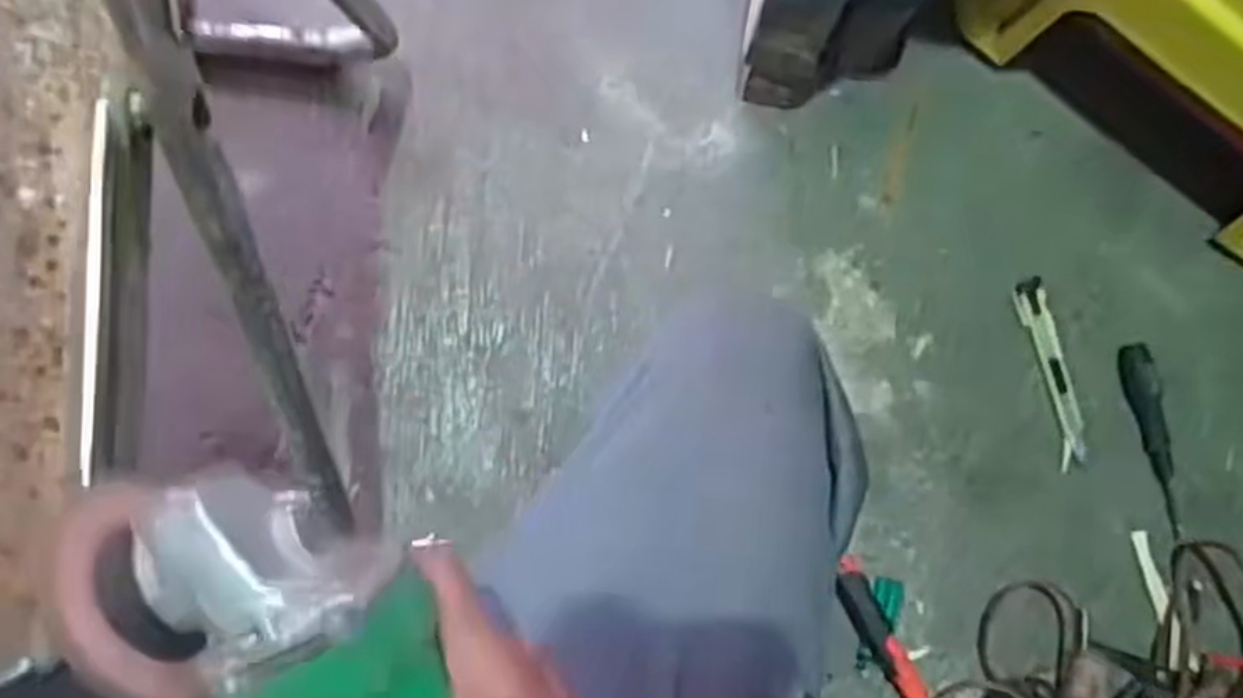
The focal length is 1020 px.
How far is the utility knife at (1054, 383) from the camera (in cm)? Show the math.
Opposite edges: (1025, 279), (1078, 464)
Physical size across the view ≈ 15.6 cm
Size in the image = sqrt((1078 - 1025)^2 + (464 - 279)^2) = 192 px
Depth = focal length * physical size / size in the image = 1020 * 15.6 / 192 = 82.9 cm
